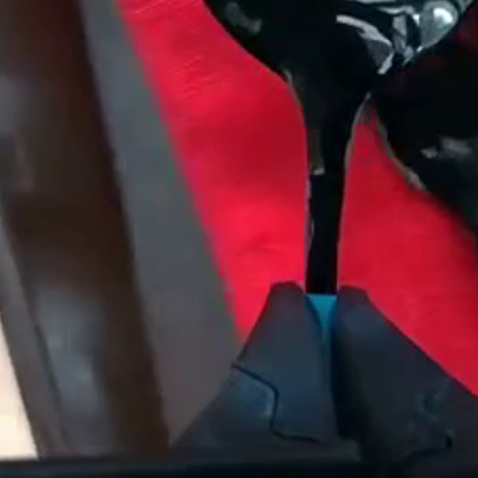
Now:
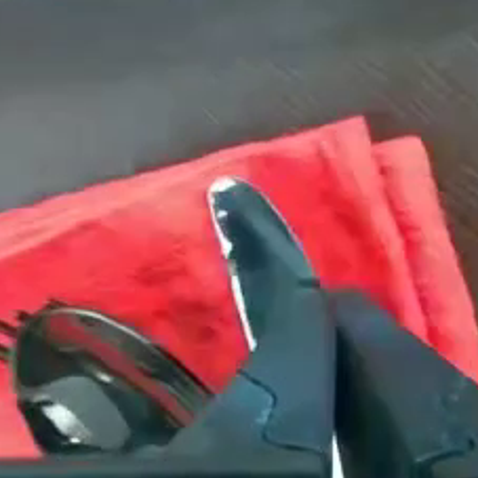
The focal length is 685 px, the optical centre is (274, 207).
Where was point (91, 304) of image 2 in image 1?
out of view
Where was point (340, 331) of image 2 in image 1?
on the gripper
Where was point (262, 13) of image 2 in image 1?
out of view
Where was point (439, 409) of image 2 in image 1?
on the gripper
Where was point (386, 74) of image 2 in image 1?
out of view
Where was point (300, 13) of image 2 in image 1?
out of view
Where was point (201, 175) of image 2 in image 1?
out of view
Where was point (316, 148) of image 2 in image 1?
out of view
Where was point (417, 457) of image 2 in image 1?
on the gripper
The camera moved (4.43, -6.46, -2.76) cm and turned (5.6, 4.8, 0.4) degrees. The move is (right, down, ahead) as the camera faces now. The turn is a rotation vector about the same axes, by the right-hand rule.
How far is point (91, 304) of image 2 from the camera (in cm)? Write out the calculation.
Match in image 1: out of view, so can't triangulate
Depth: about 11.9 cm
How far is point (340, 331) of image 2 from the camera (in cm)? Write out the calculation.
Match in image 1: it moves with the camera, so can't triangulate
Depth: about 8.9 cm
